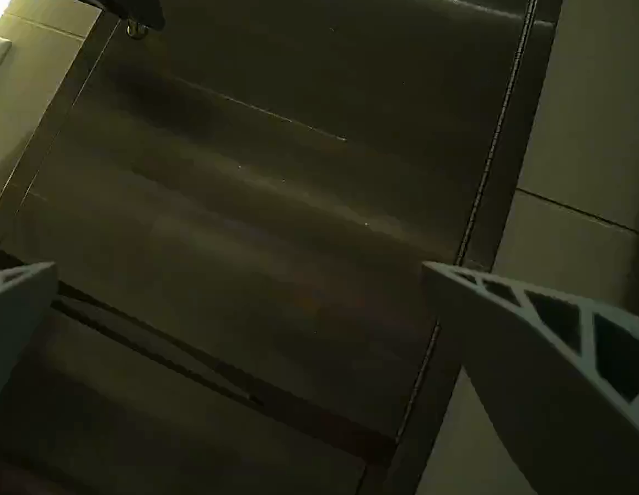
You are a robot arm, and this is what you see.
Work out how far pixel (179, 123) is from the camera's viewpoint. In cm, please. Format: JSON -> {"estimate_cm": 48.4}
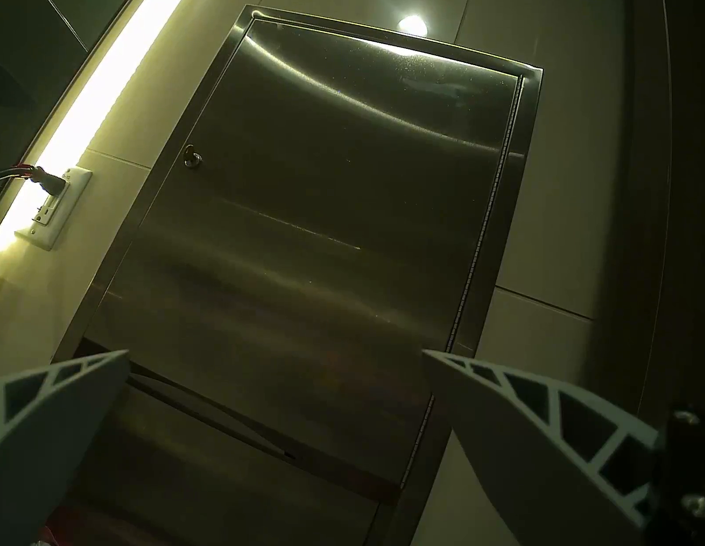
Work out how far pixel (452, 261) is from the camera's viewpoint. In cm, please. Format: JSON -> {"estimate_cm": 48.3}
